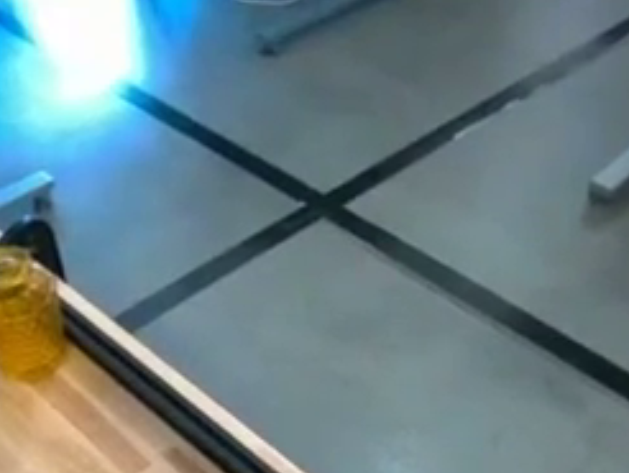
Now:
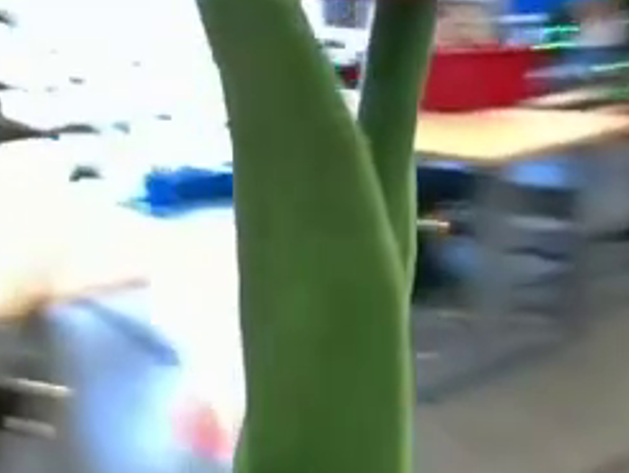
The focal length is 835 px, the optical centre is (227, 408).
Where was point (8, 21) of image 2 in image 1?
out of view
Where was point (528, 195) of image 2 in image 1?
out of view
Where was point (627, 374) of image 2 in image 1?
[475, 18]
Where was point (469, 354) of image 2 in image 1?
[315, 2]
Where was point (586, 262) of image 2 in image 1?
out of view
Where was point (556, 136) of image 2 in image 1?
out of view
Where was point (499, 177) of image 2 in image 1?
out of view
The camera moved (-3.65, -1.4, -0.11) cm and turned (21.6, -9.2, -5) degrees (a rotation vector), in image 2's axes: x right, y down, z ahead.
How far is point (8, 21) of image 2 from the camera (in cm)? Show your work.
Same point in image 1: out of view, so can't triangulate
Depth: about 359.6 cm
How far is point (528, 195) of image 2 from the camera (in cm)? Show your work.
Same point in image 1: out of view, so can't triangulate
Depth: about 322.4 cm
